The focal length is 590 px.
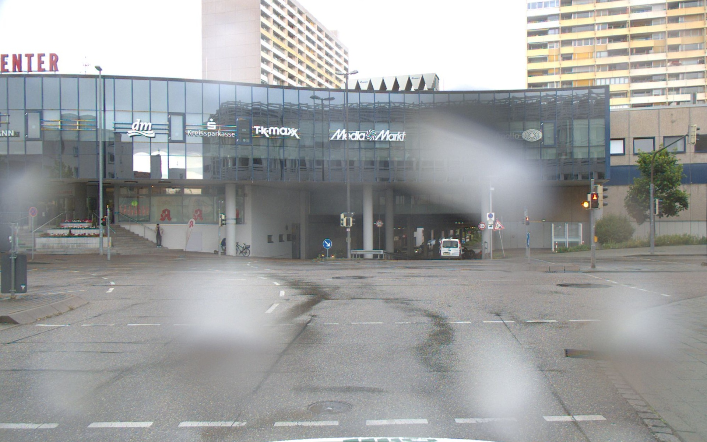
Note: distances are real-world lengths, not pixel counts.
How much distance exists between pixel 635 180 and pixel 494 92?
510 inches

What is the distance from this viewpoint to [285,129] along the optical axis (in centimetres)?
4507

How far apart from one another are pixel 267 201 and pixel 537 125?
2362 cm

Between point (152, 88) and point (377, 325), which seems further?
point (152, 88)

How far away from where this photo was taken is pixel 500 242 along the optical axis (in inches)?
2180

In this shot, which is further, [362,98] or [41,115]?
[362,98]

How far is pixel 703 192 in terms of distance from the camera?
50632 mm

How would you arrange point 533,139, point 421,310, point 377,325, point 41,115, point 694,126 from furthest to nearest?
point 694,126, point 533,139, point 41,115, point 421,310, point 377,325

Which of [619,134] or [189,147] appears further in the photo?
[619,134]

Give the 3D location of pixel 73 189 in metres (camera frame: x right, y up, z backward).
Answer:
(-22.73, 2.15, -47.30)

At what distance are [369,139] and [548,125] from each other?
14246 mm

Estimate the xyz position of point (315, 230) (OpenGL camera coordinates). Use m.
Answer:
(-4.72, -1.35, -64.19)

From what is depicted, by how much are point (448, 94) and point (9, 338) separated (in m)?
42.7

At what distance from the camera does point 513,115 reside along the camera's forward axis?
4737cm

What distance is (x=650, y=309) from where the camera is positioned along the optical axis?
10.5m

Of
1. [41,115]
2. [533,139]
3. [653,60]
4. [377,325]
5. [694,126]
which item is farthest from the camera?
[694,126]

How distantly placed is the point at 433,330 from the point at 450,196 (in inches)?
1922

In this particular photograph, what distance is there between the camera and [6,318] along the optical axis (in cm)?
930

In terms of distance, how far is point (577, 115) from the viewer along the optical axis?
153ft

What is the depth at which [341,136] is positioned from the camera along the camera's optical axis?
46378 mm

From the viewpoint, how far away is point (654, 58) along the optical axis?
6.71m

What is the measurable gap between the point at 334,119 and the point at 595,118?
20.4 metres

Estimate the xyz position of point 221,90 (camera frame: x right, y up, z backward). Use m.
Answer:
(-10.15, 8.91, -43.84)
